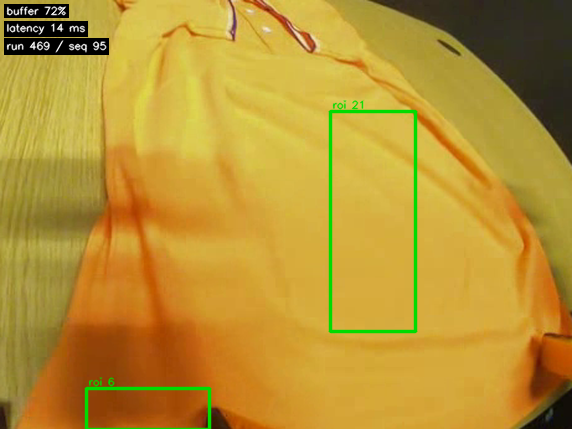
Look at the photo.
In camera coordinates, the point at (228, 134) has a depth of 24.7 cm.
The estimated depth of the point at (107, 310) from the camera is 15.1 cm.
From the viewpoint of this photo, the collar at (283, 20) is 40.4 cm away.
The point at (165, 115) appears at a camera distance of 23.7 cm.
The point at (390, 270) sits 23.3 cm from the camera.
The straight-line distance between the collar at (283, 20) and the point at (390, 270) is 32.9 cm.
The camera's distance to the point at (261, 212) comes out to 21.8 cm.
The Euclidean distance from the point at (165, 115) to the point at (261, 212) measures 9.3 cm.
